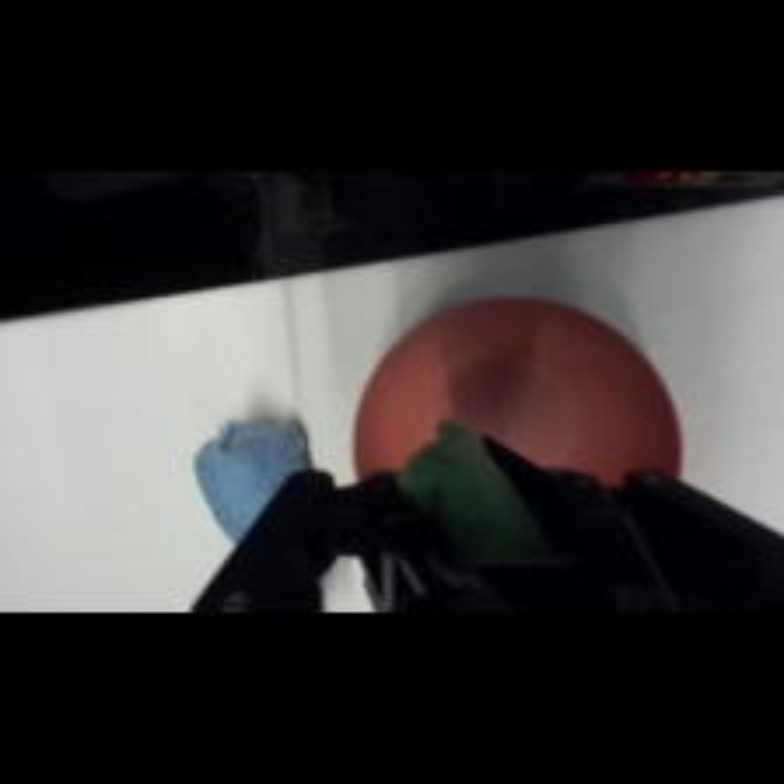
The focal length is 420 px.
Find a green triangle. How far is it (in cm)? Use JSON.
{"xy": [467, 495], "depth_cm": 12.3}
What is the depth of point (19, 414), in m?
0.372
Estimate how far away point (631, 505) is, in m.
0.120
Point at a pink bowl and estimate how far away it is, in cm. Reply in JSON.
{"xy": [526, 386], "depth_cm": 27.6}
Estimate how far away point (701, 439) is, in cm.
26.5
